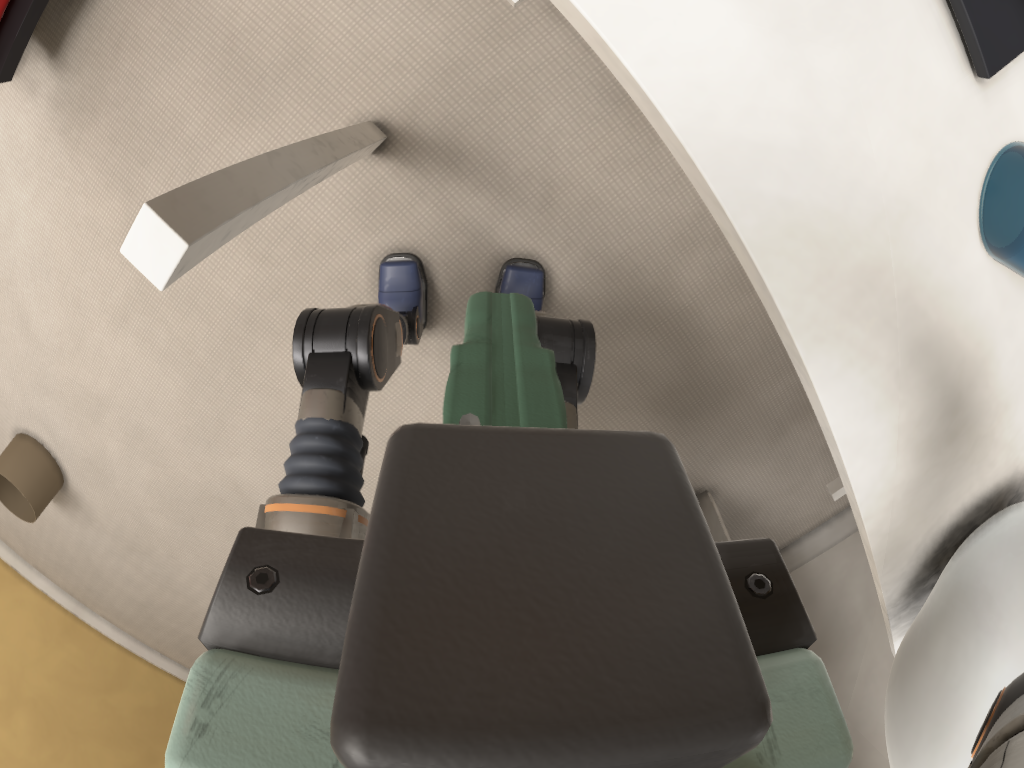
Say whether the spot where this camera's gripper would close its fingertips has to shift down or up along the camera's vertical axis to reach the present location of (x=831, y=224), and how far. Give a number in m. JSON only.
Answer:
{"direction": "up", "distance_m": 0.073}

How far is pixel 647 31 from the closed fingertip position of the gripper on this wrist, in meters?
0.165

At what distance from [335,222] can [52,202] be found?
33.76 inches

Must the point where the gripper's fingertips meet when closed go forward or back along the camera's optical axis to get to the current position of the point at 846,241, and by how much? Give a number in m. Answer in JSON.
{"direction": "forward", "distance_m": 0.084}

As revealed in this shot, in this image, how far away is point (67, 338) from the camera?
1052mm

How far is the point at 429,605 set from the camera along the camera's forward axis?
0.108 feet

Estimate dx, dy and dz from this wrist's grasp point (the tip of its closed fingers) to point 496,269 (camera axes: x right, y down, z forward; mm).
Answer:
(-29, -220, 862)

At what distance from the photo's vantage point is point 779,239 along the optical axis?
25.2 cm

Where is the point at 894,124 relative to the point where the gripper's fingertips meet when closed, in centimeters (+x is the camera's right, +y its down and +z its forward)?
(23.7, -13.4, 3.9)

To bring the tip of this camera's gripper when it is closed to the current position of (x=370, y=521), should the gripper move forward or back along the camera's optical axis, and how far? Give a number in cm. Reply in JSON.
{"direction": "back", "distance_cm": 12.7}

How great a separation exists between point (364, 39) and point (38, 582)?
3347mm

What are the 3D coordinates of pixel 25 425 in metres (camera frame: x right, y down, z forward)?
(-1.871, 0.160, 1.230)

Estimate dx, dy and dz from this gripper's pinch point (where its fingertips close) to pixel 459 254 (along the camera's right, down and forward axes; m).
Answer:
(-0.106, -0.248, 0.840)

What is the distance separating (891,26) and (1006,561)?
1.765 feet

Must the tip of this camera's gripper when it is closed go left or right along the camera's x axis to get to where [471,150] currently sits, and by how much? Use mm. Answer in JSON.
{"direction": "left", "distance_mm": 75}

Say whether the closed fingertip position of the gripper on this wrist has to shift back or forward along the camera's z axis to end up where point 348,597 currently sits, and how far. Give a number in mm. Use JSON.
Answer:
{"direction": "back", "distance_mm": 112}

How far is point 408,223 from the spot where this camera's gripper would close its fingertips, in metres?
0.880

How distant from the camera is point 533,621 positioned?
1.28 inches

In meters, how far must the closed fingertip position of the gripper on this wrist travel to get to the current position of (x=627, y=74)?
0.153

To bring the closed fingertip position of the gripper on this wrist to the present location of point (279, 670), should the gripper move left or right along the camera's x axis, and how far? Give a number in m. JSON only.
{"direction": "left", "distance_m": 0.022}
